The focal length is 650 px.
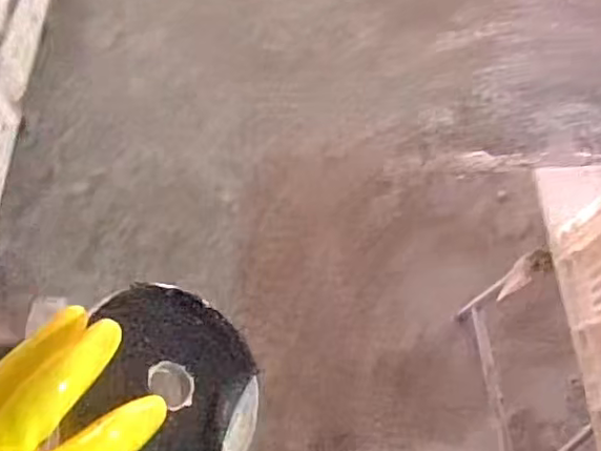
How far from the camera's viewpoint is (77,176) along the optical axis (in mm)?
1261

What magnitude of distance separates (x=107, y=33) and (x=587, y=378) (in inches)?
42.99

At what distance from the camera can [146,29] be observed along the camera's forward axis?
54.02 inches

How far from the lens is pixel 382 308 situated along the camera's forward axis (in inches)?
49.37

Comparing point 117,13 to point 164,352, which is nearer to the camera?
point 164,352

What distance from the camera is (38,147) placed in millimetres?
1246

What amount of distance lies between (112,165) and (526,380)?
888mm

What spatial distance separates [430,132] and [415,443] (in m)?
0.631

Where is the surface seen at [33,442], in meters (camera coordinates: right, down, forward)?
(-0.123, 0.100, 0.292)

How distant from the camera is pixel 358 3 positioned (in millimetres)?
1427

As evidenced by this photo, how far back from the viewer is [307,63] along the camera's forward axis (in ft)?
4.582

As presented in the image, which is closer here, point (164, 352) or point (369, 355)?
point (164, 352)

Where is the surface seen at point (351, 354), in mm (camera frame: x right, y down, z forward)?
(95, 242, 1225)

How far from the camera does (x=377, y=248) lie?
131.1 cm

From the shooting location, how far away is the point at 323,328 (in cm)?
123.5

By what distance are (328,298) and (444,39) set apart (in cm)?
61.9

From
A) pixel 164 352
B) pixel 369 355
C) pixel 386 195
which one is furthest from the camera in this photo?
pixel 386 195

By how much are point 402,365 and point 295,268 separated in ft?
0.888

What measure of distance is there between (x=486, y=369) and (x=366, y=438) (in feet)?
0.810

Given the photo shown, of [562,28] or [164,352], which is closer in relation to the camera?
[164,352]

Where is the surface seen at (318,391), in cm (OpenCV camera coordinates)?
(3.3, 30.6, 120.0)

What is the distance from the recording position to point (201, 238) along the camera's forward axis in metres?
1.280

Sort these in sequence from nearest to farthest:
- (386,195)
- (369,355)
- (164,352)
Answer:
(164,352), (369,355), (386,195)
